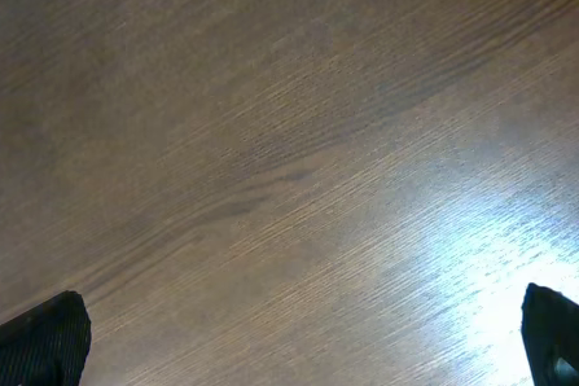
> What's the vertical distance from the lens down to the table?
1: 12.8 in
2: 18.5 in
1
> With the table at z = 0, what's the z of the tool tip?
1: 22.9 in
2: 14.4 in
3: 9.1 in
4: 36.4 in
3
